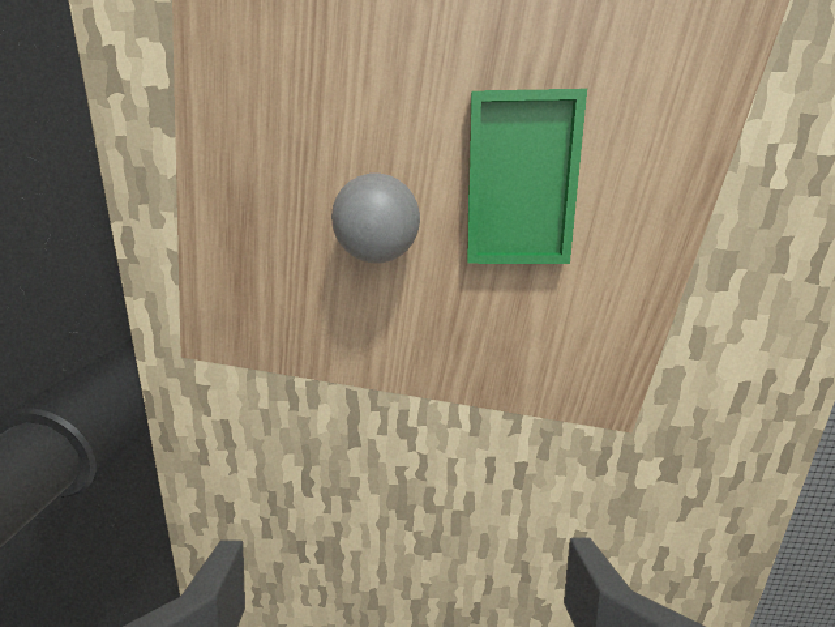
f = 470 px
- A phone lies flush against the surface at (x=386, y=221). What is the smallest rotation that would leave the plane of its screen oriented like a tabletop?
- About 22 deg
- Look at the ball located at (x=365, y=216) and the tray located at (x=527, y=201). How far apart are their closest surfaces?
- About 1.3 in
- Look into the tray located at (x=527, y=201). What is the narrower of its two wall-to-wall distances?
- About 2.3 in
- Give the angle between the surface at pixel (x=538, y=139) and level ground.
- About 0 deg
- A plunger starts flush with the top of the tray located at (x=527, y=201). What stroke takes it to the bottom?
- About 0.3 in
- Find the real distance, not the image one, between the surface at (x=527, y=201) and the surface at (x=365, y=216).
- About 4.4 in
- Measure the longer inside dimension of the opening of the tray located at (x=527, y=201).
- About 3.8 in
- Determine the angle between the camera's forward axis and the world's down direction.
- About 20 deg
